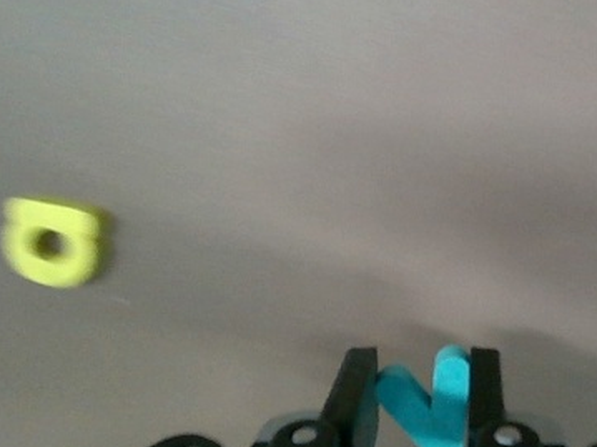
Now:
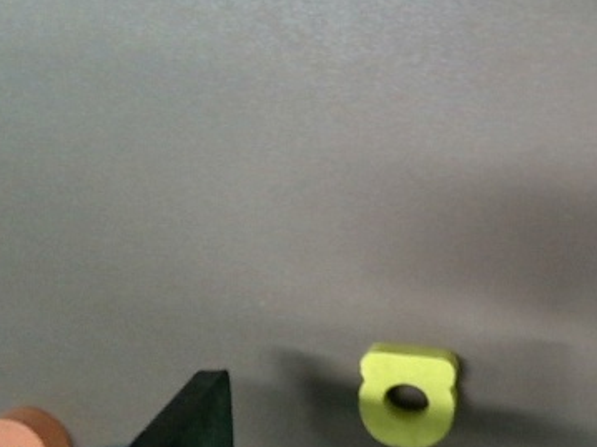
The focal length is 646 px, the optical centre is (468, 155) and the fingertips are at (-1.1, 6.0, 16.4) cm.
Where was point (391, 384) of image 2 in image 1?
[32, 227]
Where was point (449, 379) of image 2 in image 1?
[93, 231]
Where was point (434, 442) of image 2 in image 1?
[74, 284]
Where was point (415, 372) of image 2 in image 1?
[57, 220]
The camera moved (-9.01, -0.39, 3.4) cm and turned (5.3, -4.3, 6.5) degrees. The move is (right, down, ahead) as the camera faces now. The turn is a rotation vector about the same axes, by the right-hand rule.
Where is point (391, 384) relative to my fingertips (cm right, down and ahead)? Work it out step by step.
Match in image 1: (32, 227)
Lens distortion: small
With the camera's turn undone = (32, 227) rotated by (-5.3, 4.3, -6.5) degrees = (106, 329)
Disparity in x = 106 - 391 = -285 px
Pixels from centre = 106 - 468 = -362 px
Depth = (focal length * move right - pixels from centre * move ahead) / disparity = (646 * (-9.01) - (-362) * 3.4) / (-285) = (-5820.46 - (-1230.8)) / (-285) = -4589.66 / (-285) = 16.1 cm
Right of the camera = (x - centre x) * depth / focal length = (391 - 468) * 16.1 / 646 = -1.9 cm
Down from the camera = (y - centre y) * depth / focal length = (384 - 155) * 16.1 / 646 = 5.7 cm
From the fingertips = (right, down, depth) - fingertips = (-1.9, 5.7, 16.1) - (-1.1, 6.0, 16.4) = (-0.8, -0.3, -0.3) cm
Between the fingers? yes
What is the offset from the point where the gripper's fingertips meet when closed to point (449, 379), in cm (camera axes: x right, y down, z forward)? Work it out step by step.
Match in image 1: (93, 231)
Lens distortion: small
With the camera's turn undone = (93, 231) rotated by (-5.3, 4.3, -6.5) degrees = (163, 327)
Disparity in x = 163 - 449 = -286 px
Pixels from centre = 163 - 468 = -305 px
Depth = (focal length * move right - pixels from centre * move ahead) / disparity = (646 * (-9.01) - (-305) * 3.4) / (-286) = (-5820.46 - (-1037)) / (-286) = -4783.46 / (-286) = 16.7 cm
Right of the camera = (x - centre x) * depth / focal length = (449 - 468) * 16.7 / 646 = -0.5 cm
Down from the camera = (y - centre y) * depth / focal length = (379 - 155) * 16.7 / 646 = 5.8 cm
From the fingertips = (right, down, depth) - fingertips = (-0.5, 5.8, 16.7) - (-1.1, 6.0, 16.4) = (0.6, -0.2, 0.3) cm
Between the fingers? yes
